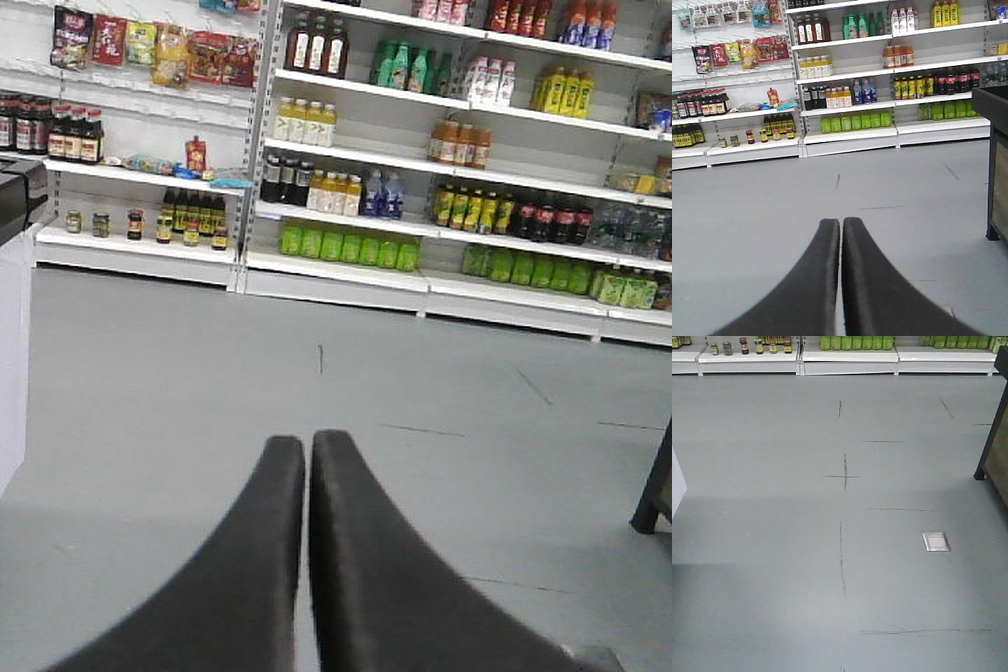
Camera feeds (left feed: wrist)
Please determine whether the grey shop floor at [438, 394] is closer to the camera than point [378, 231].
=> Yep
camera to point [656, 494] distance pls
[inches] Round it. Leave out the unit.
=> 74
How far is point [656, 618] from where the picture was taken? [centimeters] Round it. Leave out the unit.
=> 160
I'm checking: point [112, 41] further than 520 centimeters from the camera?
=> Nope
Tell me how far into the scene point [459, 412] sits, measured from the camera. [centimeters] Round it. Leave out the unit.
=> 241
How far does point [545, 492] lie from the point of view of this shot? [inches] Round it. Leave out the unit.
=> 79
